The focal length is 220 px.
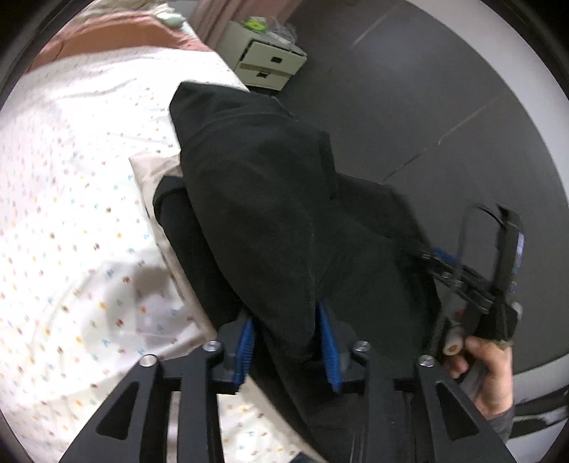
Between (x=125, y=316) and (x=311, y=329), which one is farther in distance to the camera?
(x=125, y=316)

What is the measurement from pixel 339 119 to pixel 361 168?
0.306 metres

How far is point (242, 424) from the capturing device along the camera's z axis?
6.66 inches

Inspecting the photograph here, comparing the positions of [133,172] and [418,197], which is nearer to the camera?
[133,172]

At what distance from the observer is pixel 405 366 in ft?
0.214

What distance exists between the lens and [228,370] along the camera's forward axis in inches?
2.64

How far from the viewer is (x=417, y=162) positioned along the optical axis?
2.776 ft

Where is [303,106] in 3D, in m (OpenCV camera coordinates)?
(0.096, -0.863, 1.141)

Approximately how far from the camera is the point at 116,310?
14.9 centimetres

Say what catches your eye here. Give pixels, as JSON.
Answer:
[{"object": "large black garment", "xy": [270, 214]}, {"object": "dotted white sheet", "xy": [70, 221]}, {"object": "brown blanket", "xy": [117, 43]}]

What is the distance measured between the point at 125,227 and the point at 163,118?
0.193 meters

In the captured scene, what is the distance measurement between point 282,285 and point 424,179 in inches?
41.29

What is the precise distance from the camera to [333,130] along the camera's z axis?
1082mm

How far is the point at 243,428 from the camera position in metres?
0.167

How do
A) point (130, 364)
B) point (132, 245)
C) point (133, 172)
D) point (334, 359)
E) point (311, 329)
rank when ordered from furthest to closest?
point (133, 172) → point (132, 245) → point (130, 364) → point (311, 329) → point (334, 359)

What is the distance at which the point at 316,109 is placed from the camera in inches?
43.01

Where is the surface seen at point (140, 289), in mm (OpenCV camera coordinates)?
(-139, 40, 171)

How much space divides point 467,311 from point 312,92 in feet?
4.324
